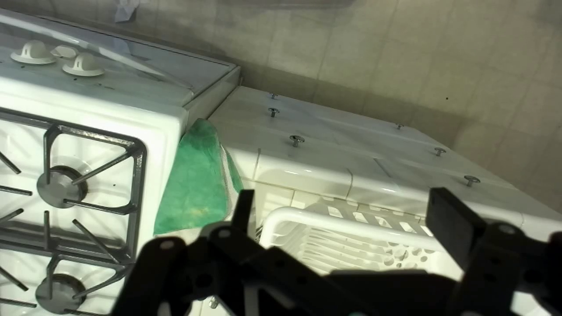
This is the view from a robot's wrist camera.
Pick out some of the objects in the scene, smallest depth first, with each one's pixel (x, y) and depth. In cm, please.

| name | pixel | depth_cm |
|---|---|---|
| white gas stove | [92, 123] | 48.3 |
| green cloth | [196, 194] | 50.8 |
| white dish rack | [326, 239] | 53.9 |
| white cabinet | [281, 141] | 62.3 |

